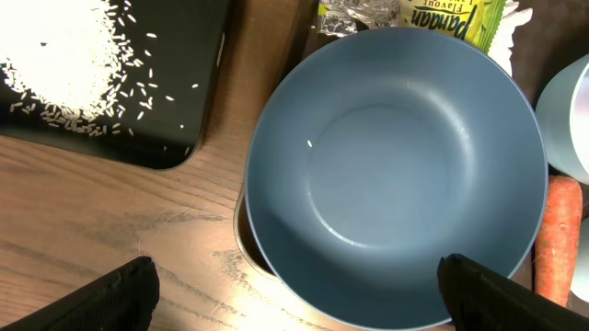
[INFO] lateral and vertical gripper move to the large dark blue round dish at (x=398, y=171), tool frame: right: 8.3 centimeters, then down: 3.8 centimeters
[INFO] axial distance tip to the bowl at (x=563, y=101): 13.6 centimeters
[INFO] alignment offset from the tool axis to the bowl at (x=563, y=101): right: 18.7 centimeters, then up: 2.2 centimeters
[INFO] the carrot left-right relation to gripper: right
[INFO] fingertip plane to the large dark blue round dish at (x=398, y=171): 14.5 centimeters
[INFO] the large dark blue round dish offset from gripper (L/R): right: 8.3 centimeters
